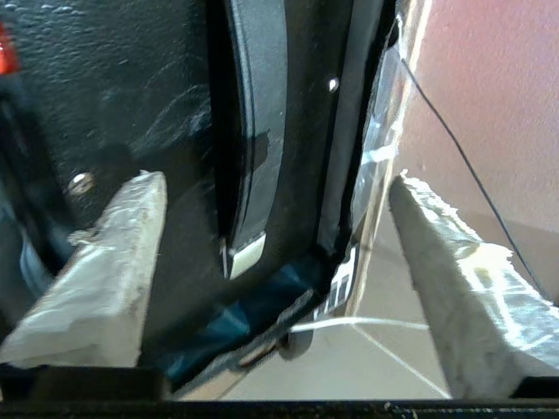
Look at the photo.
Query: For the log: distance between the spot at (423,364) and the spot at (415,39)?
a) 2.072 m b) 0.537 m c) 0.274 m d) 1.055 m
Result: b
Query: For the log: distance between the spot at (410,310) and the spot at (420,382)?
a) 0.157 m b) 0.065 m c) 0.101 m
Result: a
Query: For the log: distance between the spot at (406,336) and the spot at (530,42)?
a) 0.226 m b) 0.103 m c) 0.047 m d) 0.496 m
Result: d
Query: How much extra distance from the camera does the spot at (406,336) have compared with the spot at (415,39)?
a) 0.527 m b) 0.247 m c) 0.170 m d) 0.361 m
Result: b
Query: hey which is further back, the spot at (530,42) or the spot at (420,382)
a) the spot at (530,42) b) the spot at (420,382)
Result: b
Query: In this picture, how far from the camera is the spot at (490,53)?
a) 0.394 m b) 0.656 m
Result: a
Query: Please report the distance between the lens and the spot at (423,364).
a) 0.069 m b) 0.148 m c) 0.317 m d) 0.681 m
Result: d
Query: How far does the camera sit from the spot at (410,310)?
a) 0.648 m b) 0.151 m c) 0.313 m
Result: a
